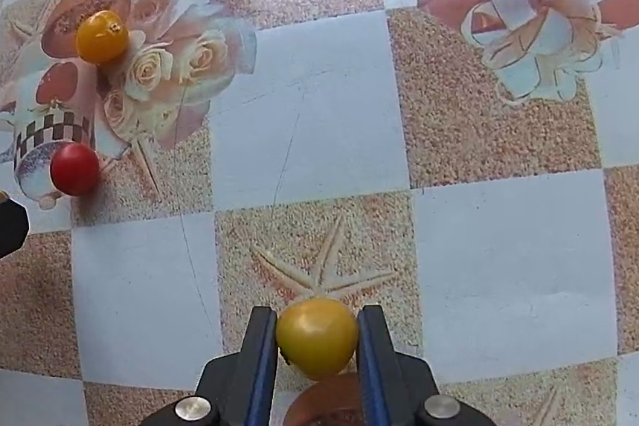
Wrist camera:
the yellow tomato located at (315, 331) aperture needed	0.021 m
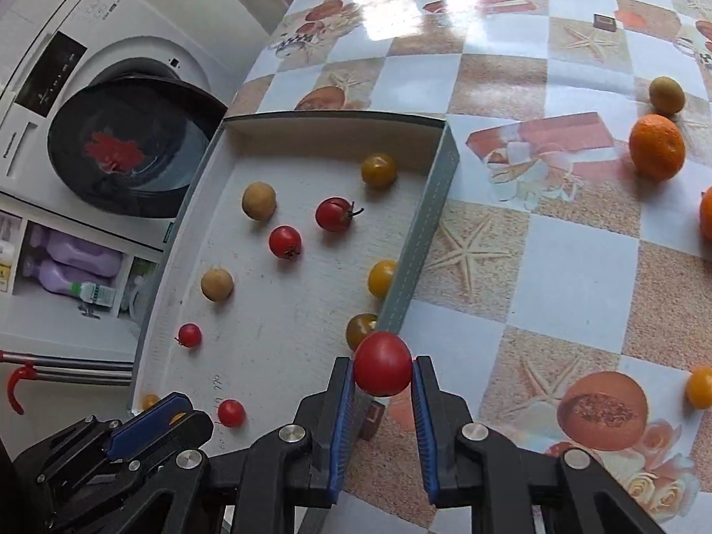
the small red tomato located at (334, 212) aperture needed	0.023 m
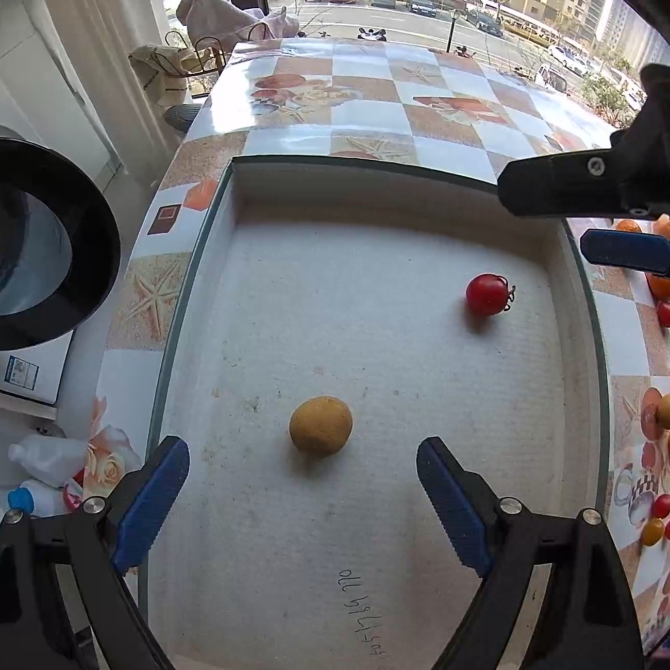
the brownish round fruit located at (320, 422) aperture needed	0.025 m
